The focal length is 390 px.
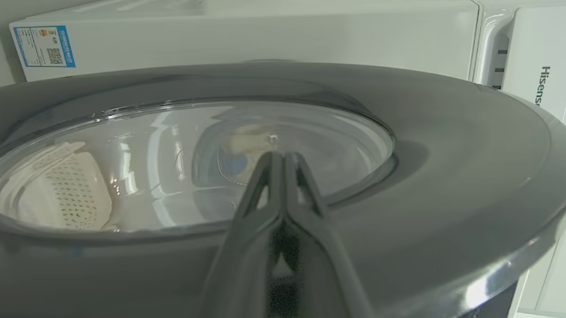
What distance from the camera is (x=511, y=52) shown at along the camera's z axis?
1.354ft

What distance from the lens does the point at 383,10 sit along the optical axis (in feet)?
1.43

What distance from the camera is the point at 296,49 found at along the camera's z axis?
48.7 cm

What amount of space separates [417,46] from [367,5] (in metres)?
0.08

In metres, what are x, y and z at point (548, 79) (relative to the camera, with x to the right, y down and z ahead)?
(0.304, -0.090, 0.430)

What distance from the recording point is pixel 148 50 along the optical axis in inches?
21.49

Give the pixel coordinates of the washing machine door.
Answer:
(445, 168)

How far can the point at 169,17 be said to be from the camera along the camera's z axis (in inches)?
20.27

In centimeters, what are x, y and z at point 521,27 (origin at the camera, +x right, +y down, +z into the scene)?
(25.6, -14.0, 39.6)

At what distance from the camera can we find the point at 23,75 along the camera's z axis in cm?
63.4

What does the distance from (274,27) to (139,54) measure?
0.706 feet

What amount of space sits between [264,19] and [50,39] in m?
0.36

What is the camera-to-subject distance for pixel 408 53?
0.45m

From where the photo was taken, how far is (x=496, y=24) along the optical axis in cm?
40.0
